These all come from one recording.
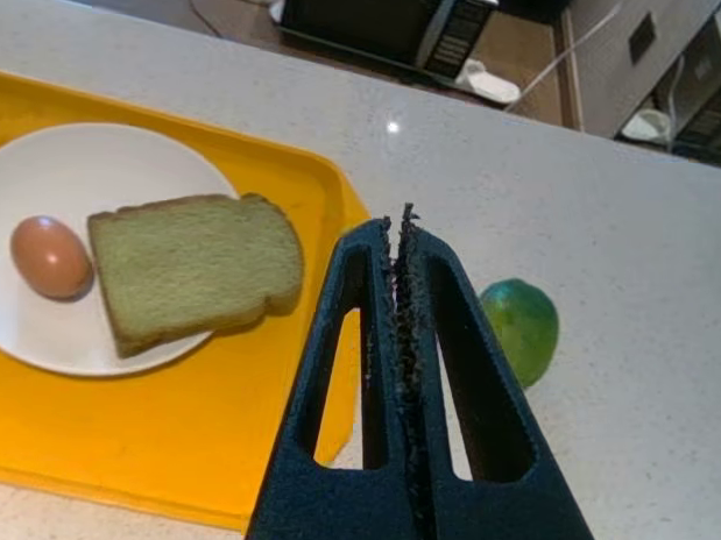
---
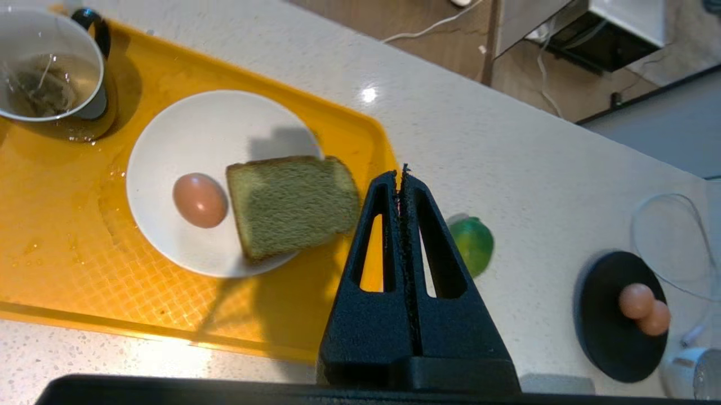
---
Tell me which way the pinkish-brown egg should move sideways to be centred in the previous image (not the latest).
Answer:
Right.
